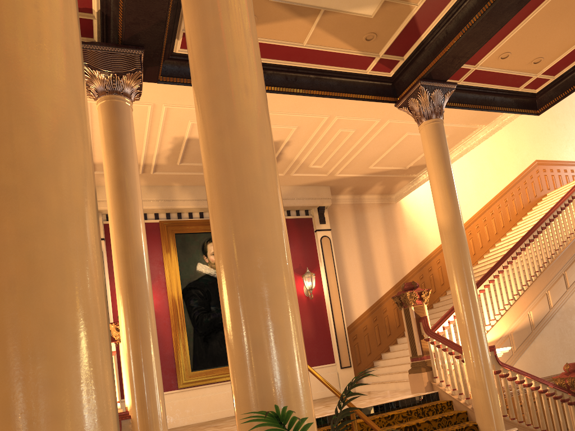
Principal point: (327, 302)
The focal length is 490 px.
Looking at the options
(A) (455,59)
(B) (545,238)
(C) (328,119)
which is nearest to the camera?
(A) (455,59)

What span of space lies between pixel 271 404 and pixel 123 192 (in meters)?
3.90

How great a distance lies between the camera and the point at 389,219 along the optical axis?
12.7 meters

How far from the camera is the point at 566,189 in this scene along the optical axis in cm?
1402

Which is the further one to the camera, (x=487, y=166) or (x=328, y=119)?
(x=487, y=166)

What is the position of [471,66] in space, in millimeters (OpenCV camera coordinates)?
(2112, -3507, 7252)

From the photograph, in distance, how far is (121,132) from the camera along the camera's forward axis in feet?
16.9

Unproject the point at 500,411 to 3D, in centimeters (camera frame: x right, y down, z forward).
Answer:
(234, 145, 650)

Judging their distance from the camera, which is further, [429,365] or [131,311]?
[429,365]

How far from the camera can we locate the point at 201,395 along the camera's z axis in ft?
32.0

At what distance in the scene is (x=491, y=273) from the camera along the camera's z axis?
28.3 ft

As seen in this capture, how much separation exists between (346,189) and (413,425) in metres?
6.91

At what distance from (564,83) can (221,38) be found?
7.65m

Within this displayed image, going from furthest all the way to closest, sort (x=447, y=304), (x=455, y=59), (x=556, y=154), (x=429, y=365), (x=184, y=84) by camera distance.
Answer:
(x=556, y=154) → (x=447, y=304) → (x=429, y=365) → (x=455, y=59) → (x=184, y=84)

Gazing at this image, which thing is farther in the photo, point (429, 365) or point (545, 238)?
point (545, 238)

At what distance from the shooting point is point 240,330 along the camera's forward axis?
2084mm

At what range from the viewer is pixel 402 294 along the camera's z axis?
7.77m

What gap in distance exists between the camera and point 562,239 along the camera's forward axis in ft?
31.5

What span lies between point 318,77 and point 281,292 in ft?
18.3

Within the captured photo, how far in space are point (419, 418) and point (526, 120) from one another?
489 inches

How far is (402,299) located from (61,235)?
6.97 meters

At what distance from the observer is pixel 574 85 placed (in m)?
7.91

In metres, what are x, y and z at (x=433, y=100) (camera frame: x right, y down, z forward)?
(1.50, -2.88, 6.97)
